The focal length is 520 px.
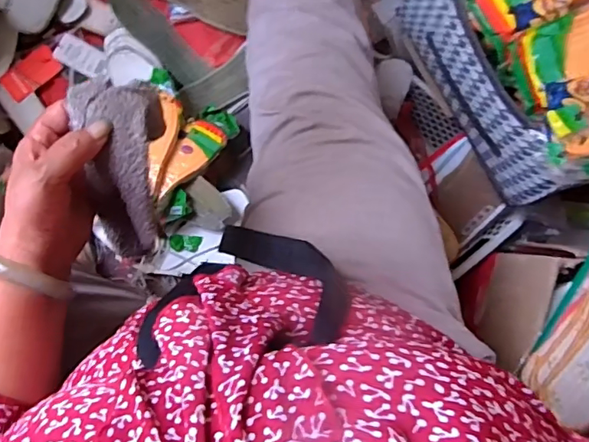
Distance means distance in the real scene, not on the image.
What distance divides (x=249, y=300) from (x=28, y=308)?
158 mm

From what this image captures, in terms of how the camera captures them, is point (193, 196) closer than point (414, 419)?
No

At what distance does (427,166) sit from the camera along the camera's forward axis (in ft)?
2.56

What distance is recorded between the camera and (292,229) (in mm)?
486

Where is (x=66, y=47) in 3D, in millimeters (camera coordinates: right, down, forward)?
(-356, -267, 791)

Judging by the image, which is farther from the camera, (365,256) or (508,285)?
(508,285)

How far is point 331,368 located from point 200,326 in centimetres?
8.0

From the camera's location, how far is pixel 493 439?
0.743 ft

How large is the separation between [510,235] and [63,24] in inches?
28.27

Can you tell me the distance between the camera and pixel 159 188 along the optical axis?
723 mm

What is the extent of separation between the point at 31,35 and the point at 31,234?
0.58 m

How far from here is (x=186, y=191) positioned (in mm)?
752

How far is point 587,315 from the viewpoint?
0.55m

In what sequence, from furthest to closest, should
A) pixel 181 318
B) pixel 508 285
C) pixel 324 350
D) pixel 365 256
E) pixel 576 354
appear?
pixel 508 285, pixel 576 354, pixel 365 256, pixel 181 318, pixel 324 350

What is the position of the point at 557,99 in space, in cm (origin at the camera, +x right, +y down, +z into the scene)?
(21.0, -9.6, 48.9)

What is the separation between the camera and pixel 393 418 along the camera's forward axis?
0.742ft

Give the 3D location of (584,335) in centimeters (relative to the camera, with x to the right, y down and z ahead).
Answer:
(26.8, 11.2, 54.0)

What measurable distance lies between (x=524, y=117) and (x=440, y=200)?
0.861ft

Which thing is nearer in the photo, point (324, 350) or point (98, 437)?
point (98, 437)

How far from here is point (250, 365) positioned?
0.25 m

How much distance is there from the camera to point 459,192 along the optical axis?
77.2cm

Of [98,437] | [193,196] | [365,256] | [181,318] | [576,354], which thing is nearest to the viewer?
[98,437]

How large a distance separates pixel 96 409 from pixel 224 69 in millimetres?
658
